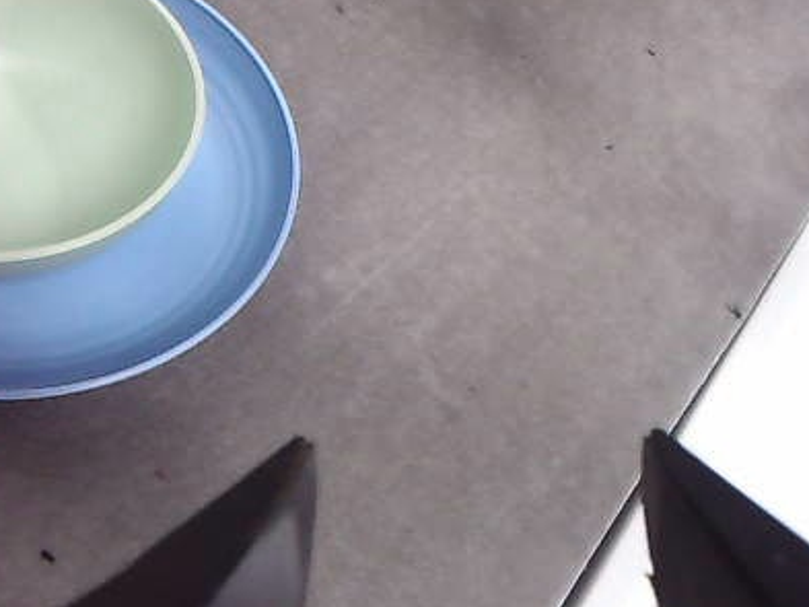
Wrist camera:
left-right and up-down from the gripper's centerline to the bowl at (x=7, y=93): 17.0 cm to the left, 0.2 cm up
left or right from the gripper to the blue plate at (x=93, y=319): left
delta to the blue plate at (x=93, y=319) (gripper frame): 13.0 cm to the left, 6.4 cm down, 17.7 cm forward
